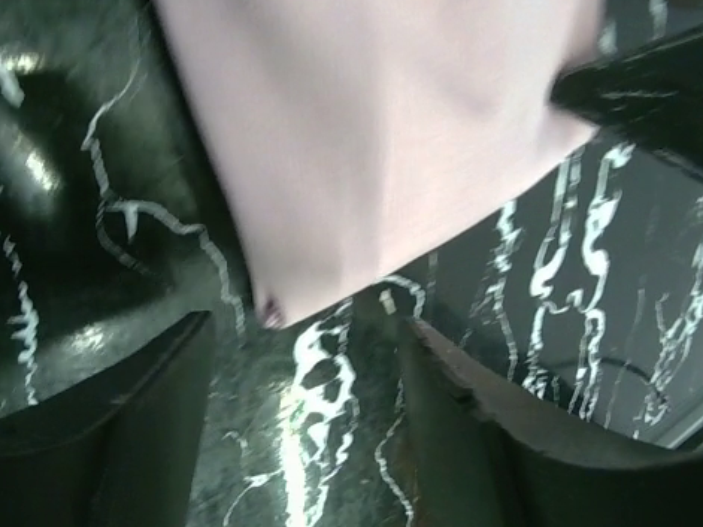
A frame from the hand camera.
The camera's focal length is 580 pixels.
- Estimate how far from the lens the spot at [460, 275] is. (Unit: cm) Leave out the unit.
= 23.6
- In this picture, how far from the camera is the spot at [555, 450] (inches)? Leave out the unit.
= 2.7
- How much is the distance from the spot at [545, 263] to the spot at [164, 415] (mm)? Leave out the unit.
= 215
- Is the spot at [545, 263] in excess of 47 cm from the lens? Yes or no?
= No
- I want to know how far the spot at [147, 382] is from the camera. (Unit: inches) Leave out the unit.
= 3.7
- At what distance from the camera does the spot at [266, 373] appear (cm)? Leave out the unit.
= 18.9
